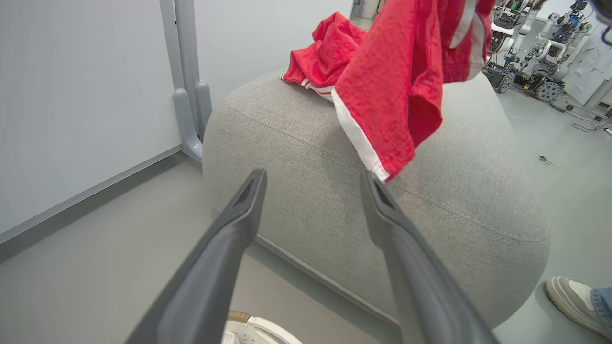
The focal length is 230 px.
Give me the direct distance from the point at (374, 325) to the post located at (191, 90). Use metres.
About 0.672m
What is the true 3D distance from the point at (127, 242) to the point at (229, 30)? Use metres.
About 0.571m
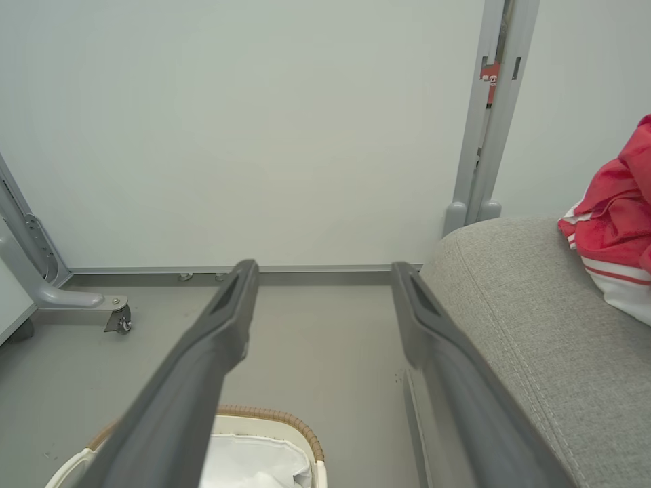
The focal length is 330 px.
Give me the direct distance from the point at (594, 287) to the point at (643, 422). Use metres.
About 0.127m
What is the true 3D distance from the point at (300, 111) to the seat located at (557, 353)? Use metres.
About 0.555m
